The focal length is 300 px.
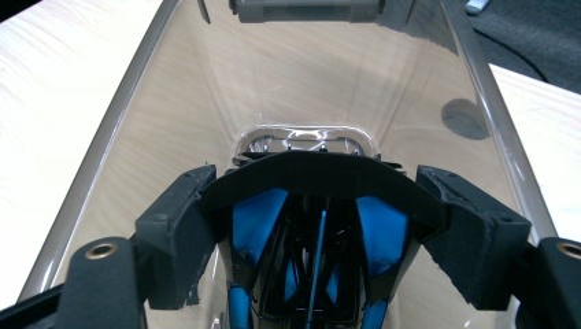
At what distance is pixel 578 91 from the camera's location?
1.087 metres

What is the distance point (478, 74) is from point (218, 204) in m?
0.126

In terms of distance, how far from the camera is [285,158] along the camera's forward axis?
73mm

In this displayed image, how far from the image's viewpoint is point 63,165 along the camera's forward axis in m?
0.271

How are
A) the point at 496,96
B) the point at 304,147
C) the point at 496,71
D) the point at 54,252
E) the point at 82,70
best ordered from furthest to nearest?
the point at 82,70
the point at 496,71
the point at 304,147
the point at 496,96
the point at 54,252

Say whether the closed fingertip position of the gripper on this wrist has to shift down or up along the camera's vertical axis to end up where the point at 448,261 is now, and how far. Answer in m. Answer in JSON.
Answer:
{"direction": "down", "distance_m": 0.017}

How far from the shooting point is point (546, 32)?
1.255 m

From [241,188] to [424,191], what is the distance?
0.151 feet

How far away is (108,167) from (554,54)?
162.5cm

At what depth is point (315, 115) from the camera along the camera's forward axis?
0.929 feet

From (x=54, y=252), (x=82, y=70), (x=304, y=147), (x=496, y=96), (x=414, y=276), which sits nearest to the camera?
(x=54, y=252)

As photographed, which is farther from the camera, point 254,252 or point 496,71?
point 496,71

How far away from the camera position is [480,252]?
0.067 metres

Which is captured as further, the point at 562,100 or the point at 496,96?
the point at 562,100

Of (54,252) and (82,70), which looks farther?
(82,70)

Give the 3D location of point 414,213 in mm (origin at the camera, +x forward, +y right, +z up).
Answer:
(76, 32, -12)

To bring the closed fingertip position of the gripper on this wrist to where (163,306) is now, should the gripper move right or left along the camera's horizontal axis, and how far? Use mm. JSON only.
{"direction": "left", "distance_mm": 38}

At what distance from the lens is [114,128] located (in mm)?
124

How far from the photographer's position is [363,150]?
26.5 centimetres

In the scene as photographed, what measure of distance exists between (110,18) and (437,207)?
45.7 cm

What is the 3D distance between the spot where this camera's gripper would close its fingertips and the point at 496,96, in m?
0.086

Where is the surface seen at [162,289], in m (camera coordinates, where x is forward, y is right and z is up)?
(0.068, -0.029, -0.029)

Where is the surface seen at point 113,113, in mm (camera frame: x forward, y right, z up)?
(127, -76, 23)

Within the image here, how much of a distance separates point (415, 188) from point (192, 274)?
0.060m

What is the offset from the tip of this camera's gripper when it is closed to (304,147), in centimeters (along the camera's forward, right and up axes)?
(15.5, 0.5, 2.4)

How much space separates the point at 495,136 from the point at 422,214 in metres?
0.063

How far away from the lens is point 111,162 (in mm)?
122
